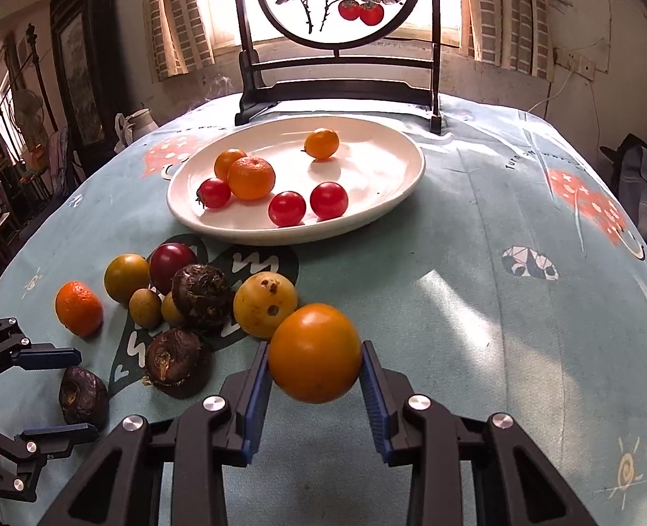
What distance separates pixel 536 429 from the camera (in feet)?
0.33

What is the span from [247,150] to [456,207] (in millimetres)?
260

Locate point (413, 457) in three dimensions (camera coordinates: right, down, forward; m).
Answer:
(0.025, 0.053, 0.062)

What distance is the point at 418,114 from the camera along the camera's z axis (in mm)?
457

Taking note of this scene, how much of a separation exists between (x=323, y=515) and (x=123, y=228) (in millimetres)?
329

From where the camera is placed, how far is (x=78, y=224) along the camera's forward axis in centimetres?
28.8

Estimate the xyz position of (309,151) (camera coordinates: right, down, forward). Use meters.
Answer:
(-0.015, -0.120, 0.290)

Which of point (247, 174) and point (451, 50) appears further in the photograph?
point (451, 50)

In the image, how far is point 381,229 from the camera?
8.70 inches

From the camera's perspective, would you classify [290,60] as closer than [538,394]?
No

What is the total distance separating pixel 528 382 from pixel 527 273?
8.6 centimetres

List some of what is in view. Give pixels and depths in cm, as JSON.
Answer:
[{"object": "white oval plate", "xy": [376, 161], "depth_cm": 29.6}, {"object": "framed screen", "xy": [335, 87], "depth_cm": 44.7}, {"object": "small orange fruit", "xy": [314, 352], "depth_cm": 9.6}, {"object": "yellow spotted fruit", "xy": [265, 303], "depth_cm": 15.1}]

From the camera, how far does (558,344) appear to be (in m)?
0.13

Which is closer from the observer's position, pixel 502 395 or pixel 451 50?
pixel 502 395

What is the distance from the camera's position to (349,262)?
200mm

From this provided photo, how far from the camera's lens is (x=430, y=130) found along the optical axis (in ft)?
1.28

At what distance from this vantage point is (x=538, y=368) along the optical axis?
0.405 ft

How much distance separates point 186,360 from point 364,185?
0.701 ft
